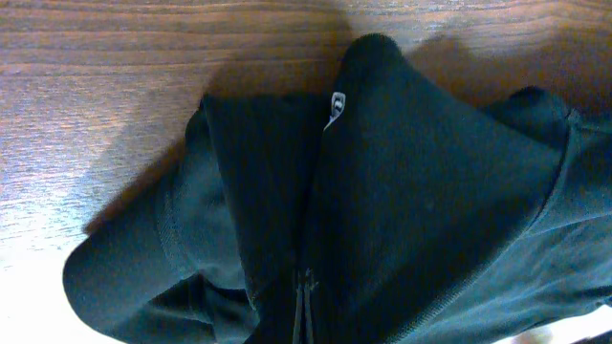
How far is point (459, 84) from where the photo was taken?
0.19m

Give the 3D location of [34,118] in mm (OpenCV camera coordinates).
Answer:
(-118, -24, 133)

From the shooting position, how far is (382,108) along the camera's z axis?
151 millimetres

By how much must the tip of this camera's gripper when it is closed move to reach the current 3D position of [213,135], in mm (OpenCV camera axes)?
(-41, -51, 46)

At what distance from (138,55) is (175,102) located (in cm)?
2.5

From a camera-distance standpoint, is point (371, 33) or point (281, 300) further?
point (371, 33)

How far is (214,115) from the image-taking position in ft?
0.47

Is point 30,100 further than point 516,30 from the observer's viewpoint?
No

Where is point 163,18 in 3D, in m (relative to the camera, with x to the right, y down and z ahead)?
(-0.061, -0.066, 0.131)

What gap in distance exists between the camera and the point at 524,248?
292mm

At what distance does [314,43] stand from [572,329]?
0.56m

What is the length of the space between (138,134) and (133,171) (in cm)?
2.1

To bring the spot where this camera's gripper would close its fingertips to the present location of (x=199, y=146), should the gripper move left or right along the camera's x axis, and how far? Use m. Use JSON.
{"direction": "left", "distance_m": 0.050}

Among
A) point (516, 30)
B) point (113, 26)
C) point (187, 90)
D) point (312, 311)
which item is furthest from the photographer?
point (516, 30)

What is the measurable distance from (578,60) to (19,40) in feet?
1.04

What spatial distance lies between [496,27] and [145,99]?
0.20m

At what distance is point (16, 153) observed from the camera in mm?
138

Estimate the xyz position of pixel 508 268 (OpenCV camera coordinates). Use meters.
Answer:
(0.198, 0.094, 0.302)

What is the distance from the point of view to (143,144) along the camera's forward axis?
0.501 feet

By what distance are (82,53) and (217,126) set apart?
2.41 inches

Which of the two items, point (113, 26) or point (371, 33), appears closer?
point (113, 26)

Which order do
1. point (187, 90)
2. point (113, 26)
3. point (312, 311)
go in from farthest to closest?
point (187, 90)
point (113, 26)
point (312, 311)

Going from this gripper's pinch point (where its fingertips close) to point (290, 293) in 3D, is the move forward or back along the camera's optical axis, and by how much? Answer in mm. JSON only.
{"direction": "back", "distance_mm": 21}

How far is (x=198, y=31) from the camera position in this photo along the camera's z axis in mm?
137

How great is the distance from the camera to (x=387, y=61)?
5.99 inches

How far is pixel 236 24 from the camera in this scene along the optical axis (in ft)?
0.46

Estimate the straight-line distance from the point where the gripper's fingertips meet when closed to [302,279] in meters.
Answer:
0.01
